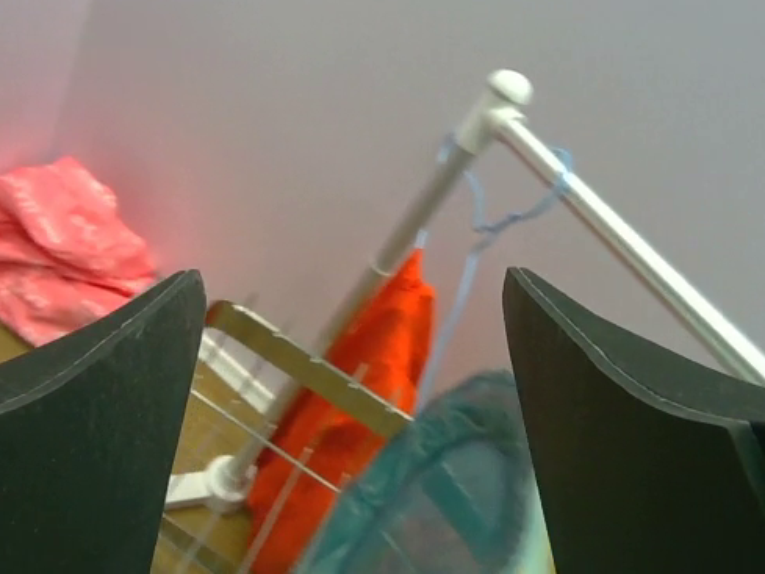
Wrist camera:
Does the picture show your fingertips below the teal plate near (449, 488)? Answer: no
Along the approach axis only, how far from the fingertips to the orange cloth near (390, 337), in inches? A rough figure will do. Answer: 7
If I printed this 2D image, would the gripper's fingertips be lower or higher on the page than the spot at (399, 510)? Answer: higher
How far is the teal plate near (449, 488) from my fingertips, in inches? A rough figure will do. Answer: 9
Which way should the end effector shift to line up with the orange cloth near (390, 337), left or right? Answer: right
